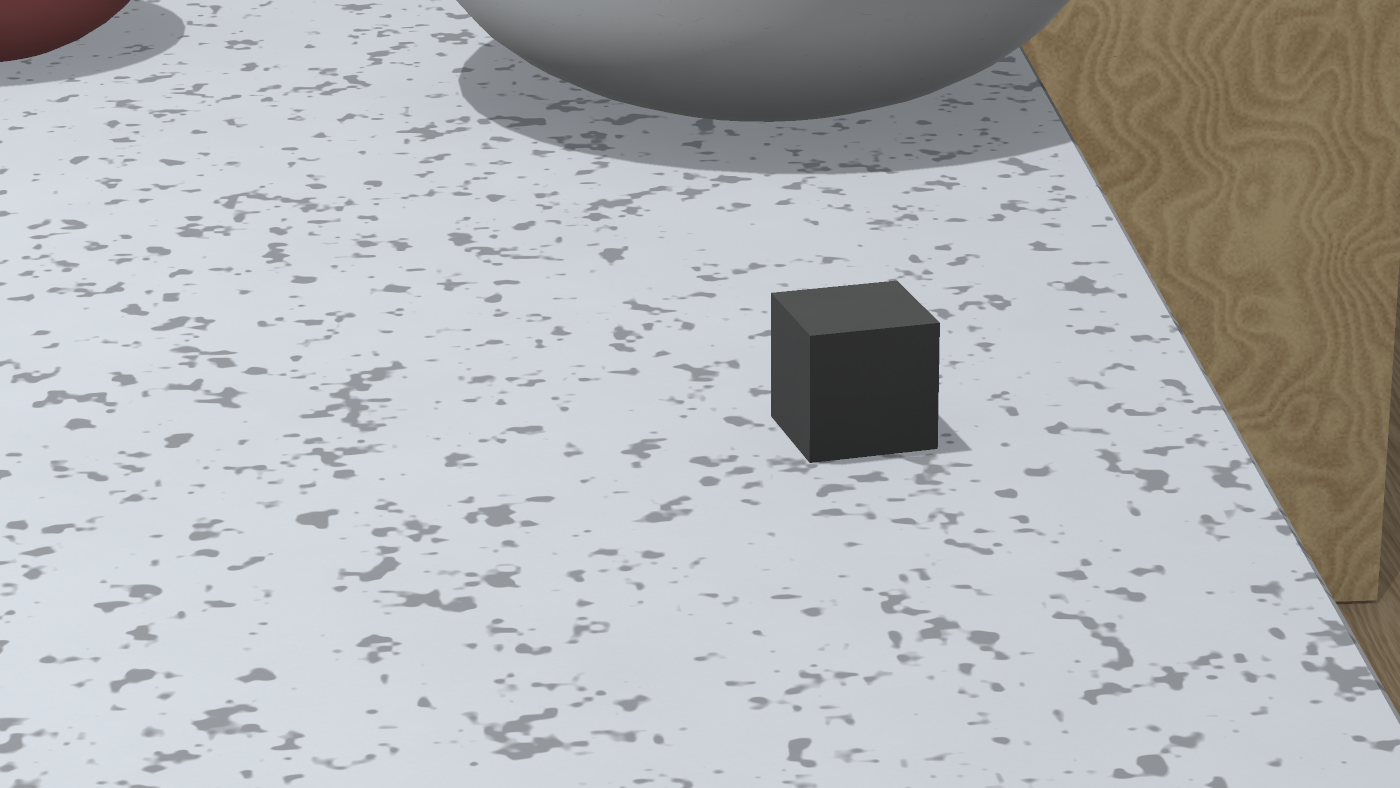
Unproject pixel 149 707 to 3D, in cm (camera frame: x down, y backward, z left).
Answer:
(5.5, -63.2, 9.7)

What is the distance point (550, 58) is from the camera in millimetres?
945

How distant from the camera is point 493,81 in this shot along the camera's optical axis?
1.008 metres

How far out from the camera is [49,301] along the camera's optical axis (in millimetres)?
835

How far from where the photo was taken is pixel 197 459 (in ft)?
2.433

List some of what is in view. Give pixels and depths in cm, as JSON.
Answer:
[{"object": "block", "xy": [854, 371], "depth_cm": 73.3}]

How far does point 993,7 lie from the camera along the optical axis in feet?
3.041

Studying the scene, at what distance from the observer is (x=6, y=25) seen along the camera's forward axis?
1003mm

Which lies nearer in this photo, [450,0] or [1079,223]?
[1079,223]

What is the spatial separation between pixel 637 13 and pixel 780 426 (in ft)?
0.621

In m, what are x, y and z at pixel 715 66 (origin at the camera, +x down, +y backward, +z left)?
(-0.084, -0.919, -0.004)

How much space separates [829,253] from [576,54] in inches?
4.29

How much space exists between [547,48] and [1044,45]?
1.694 meters

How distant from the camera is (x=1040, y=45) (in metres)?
2.602

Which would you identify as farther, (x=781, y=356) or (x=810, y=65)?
(x=810, y=65)

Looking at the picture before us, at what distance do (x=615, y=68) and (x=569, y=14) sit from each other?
0.020m

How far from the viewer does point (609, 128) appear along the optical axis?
96.4 cm

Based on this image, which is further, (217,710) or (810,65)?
(810,65)
